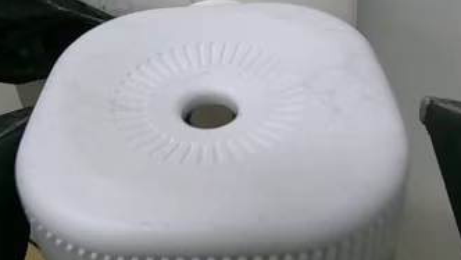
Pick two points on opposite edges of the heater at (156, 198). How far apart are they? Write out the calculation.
True size ~ 5.2 cm
Opposite edges: (21, 198), (404, 198)
Size in the image = 404 - 21 = 383 px
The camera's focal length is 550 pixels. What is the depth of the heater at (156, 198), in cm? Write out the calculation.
Depth = focal length * true size / size in the image = 550 * 5.2 / 383 = 7.5 cm
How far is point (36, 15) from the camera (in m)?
0.11
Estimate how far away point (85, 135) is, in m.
0.08
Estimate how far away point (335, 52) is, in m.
0.09
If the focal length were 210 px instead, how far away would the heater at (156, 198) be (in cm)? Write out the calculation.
Depth = focal length * true size / size in the image = 210 * 5.2 / 383 = 2.9 cm
